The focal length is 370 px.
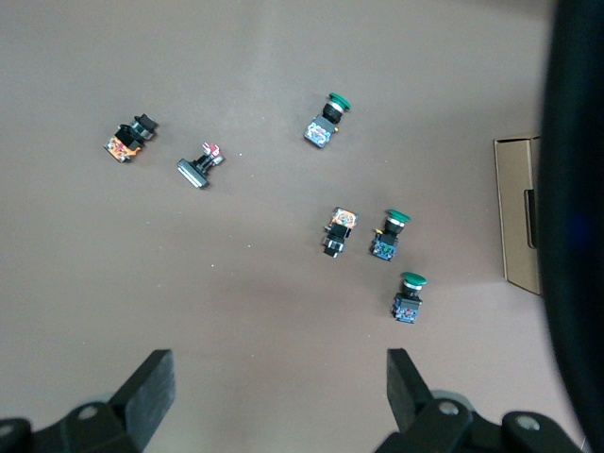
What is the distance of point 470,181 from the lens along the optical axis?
0.606 metres

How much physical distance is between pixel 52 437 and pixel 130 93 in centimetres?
55.2

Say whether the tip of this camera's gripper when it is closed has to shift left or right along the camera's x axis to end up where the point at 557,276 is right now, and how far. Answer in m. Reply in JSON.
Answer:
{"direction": "right", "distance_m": 0.248}

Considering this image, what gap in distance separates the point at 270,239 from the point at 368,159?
20.5 cm

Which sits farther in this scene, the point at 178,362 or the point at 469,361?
the point at 469,361

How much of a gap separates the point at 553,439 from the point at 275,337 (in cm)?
55.9

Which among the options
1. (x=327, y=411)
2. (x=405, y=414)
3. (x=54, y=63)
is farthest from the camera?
(x=327, y=411)

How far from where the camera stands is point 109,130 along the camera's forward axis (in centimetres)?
55.4

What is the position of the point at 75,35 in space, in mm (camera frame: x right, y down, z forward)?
(-337, -283, 531)

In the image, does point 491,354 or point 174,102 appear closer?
point 174,102

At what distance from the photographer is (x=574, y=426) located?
673 mm

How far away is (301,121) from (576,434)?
2.555 feet

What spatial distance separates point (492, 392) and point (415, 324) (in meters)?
0.206

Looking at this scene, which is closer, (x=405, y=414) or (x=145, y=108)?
(x=405, y=414)

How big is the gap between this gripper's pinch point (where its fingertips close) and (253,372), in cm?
50.9

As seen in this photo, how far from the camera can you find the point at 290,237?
598mm

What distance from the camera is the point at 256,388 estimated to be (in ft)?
2.079

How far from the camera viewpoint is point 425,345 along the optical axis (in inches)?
25.43

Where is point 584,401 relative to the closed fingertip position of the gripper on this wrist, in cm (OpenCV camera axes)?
(25.6, 9.2, 15.3)

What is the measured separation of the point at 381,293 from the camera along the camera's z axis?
625 millimetres

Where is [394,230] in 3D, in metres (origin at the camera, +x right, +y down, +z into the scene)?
(0.145, 0.004, 0.586)

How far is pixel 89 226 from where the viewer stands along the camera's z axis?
573 millimetres

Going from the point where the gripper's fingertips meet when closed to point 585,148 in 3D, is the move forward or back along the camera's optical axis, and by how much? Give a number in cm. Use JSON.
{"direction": "forward", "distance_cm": 15.2}

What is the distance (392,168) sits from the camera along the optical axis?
0.593m

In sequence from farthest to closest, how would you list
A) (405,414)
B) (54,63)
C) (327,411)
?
(327,411)
(54,63)
(405,414)

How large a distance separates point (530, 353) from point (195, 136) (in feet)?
2.291

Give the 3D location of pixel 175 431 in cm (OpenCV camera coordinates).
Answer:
(-22.7, 35.8, 63.5)
